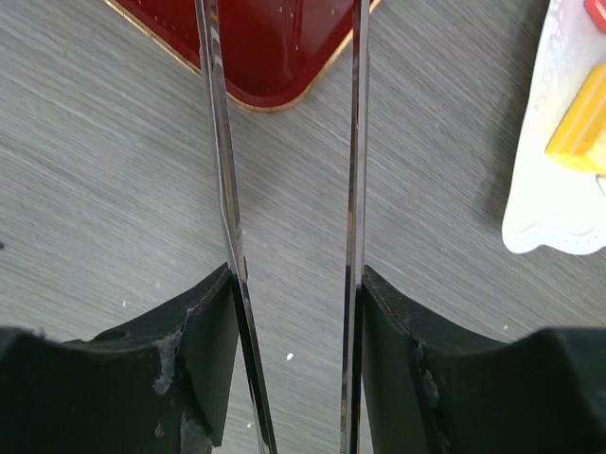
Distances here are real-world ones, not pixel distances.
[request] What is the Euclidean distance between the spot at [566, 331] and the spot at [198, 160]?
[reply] around 0.203 metres
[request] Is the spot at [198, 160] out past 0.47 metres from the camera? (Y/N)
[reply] N
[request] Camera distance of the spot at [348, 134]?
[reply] around 0.226 metres
